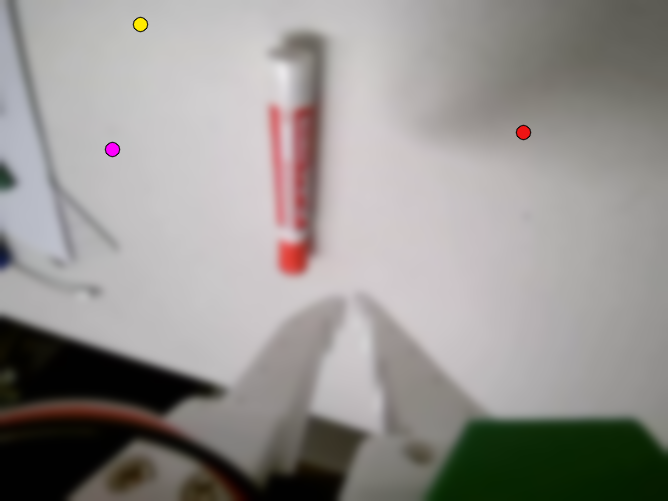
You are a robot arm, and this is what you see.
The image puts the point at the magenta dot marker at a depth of 0.204 m.
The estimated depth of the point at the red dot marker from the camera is 0.147 m.
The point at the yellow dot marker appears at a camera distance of 0.152 m.
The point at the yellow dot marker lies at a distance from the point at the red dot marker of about 0.165 m.
